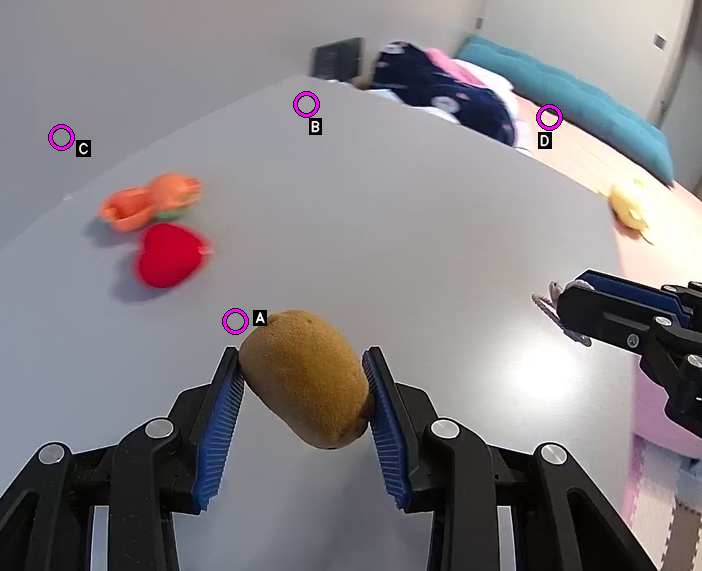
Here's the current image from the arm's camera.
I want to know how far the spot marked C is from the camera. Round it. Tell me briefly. Depth: 22cm.
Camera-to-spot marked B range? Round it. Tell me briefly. I'd say 42cm.
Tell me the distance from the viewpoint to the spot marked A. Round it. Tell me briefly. Roughly 21cm from the viewpoint.
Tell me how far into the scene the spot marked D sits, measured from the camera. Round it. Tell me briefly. The depth is 150cm.
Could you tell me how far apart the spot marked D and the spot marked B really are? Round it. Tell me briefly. 162cm
